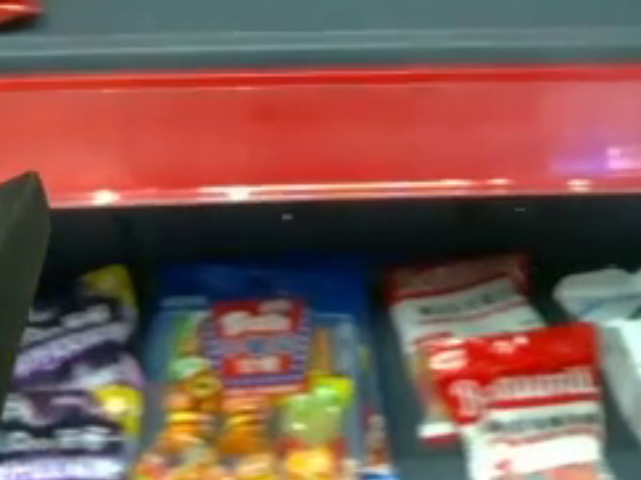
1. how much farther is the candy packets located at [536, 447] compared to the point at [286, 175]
27.7 cm
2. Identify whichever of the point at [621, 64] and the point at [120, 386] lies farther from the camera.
the point at [120, 386]
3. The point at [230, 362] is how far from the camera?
54.5 cm
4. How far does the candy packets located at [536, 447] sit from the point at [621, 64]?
33.1 cm
